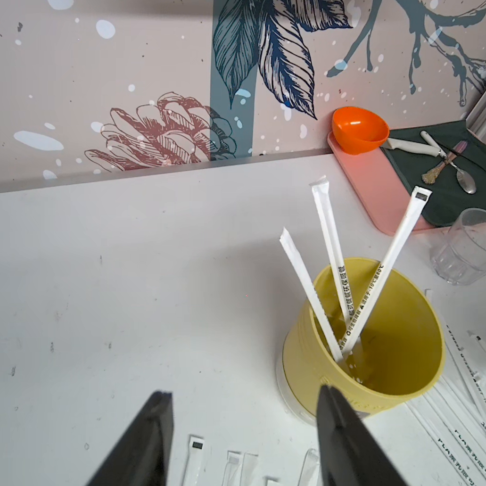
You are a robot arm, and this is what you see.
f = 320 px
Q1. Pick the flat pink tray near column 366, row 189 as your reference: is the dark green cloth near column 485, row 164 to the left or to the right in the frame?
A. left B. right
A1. B. right

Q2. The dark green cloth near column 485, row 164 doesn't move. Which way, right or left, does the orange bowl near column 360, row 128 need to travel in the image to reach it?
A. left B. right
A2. B. right

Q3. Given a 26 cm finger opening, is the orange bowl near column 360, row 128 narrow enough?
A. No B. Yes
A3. B. Yes

